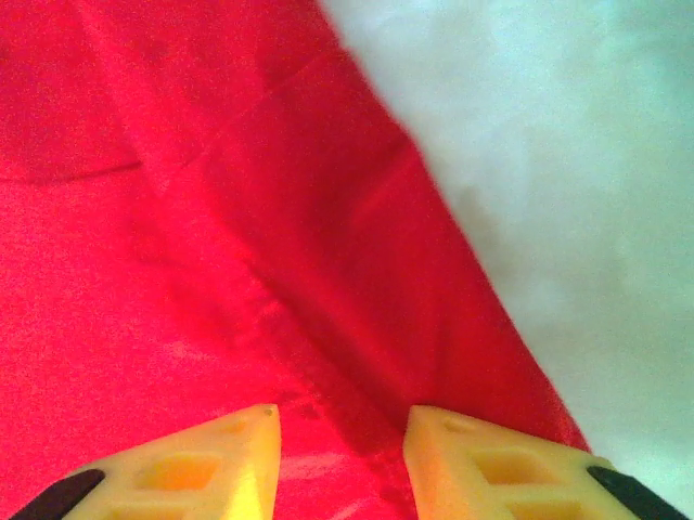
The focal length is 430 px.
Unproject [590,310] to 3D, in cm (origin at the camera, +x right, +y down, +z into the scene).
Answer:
(4.9, 0.9, 8.5)

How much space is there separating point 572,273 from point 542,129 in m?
0.029

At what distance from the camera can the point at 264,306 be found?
99 millimetres

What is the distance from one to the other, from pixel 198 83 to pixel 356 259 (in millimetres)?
54

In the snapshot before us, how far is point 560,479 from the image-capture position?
63 mm

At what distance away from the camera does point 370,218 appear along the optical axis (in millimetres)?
93

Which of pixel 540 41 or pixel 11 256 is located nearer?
pixel 540 41

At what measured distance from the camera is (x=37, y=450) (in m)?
0.120

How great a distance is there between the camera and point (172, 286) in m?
0.105

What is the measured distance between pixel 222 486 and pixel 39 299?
8.8cm

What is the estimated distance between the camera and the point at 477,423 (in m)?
0.080

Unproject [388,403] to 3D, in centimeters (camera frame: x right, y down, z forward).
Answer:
(0.9, 3.1, 9.5)

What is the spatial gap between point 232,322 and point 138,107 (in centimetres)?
5.6

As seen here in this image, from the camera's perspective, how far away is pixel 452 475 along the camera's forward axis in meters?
0.066

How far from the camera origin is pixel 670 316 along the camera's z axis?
0.082 meters
